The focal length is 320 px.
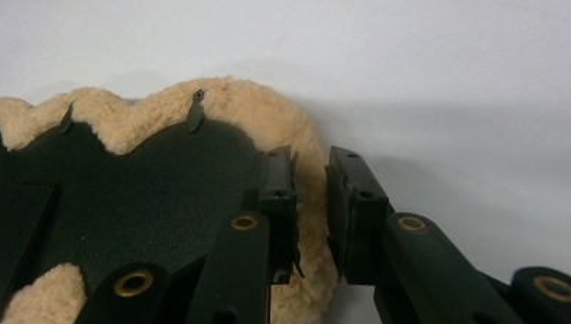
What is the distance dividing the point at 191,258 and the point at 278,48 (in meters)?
0.124

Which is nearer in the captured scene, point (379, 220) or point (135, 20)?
point (379, 220)

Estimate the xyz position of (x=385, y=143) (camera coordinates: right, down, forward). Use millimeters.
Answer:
(41, -7, 130)

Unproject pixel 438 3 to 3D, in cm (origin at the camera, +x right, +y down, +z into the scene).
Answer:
(7.3, -7.5, 15.0)

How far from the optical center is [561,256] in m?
0.097

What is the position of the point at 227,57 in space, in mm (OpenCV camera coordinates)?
(-34, -62, 184)

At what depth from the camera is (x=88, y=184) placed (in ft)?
0.449

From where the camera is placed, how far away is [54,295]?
0.324 ft

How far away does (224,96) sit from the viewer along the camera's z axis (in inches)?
4.84

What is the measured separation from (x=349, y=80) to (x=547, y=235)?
0.094 m

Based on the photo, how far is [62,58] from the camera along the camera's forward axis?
25.4cm

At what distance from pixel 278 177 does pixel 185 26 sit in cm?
17.2

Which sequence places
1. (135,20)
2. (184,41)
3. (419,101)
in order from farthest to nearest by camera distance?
(135,20) → (184,41) → (419,101)

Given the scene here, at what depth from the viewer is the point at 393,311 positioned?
6.7cm

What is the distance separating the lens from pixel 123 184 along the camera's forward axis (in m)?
0.126

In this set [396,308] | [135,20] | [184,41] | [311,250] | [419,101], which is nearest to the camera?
[396,308]

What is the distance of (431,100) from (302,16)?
8.9 cm

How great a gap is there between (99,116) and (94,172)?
1.43 inches

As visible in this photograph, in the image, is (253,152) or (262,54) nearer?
(253,152)

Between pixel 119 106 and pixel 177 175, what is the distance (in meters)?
0.071

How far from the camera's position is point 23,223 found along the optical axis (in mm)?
136

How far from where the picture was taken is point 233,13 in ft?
0.654

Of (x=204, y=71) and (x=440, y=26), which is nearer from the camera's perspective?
(x=440, y=26)
